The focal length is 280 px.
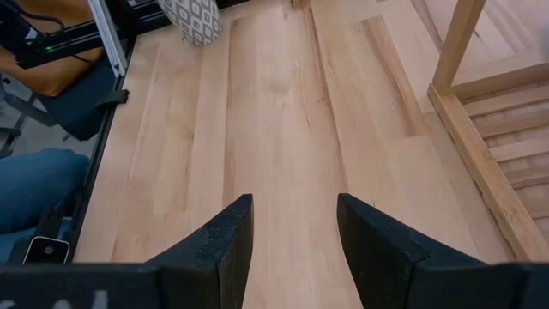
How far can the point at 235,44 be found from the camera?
0.458 m

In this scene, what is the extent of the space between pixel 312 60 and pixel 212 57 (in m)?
0.171

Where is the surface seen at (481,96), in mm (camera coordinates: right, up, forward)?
(215, 61, 283)

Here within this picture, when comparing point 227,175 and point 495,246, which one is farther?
point 227,175

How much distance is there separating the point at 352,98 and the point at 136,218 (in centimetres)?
29.3

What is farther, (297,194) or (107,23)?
(107,23)

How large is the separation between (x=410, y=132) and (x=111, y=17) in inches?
19.10

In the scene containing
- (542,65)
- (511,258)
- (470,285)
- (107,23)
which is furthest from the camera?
(107,23)

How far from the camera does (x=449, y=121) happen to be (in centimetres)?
27.0

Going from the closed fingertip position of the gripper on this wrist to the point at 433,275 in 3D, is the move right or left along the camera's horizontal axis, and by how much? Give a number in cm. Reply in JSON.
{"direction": "right", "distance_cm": 2.1}

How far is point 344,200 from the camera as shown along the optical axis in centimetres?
10.1

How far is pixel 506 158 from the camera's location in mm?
250

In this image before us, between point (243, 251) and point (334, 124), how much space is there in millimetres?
260

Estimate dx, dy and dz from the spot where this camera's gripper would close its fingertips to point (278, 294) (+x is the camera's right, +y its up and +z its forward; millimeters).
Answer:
(-5, -104, 136)

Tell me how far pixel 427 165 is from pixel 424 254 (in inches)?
9.37

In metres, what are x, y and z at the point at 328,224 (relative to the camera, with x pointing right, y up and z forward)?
(0.054, -0.065, 0.266)

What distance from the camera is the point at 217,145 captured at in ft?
1.156

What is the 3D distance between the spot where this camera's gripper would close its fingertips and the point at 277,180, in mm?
196

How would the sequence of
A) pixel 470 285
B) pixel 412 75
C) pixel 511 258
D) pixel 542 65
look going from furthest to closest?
pixel 412 75, pixel 542 65, pixel 511 258, pixel 470 285

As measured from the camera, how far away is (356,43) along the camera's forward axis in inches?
14.99

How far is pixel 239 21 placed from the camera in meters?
0.491

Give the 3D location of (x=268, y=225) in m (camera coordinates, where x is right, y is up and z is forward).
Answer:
(-0.003, -0.070, 0.282)

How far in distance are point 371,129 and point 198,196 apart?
0.208 m

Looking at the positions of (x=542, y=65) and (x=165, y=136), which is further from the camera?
(x=165, y=136)

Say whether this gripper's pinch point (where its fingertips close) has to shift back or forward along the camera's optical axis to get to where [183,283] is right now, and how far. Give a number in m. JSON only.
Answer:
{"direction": "back", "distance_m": 0.068}

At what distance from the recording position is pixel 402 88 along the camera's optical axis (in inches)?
12.65

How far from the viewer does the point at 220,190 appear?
12.53 inches
